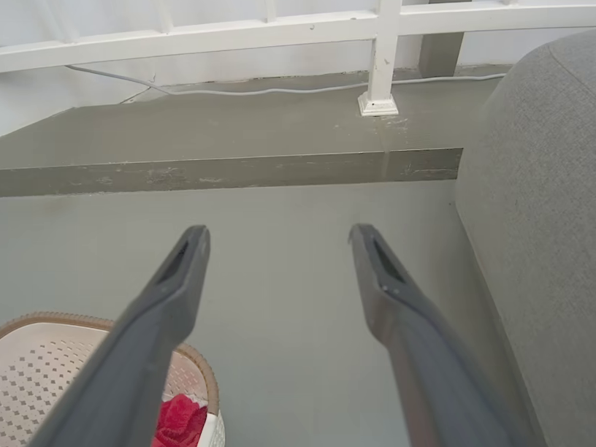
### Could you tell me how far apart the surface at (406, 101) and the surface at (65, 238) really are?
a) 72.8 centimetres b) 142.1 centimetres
a) 72.8 centimetres

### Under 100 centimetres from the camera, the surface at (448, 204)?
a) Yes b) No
a) Yes

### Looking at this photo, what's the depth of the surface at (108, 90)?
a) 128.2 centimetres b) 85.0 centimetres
b) 85.0 centimetres

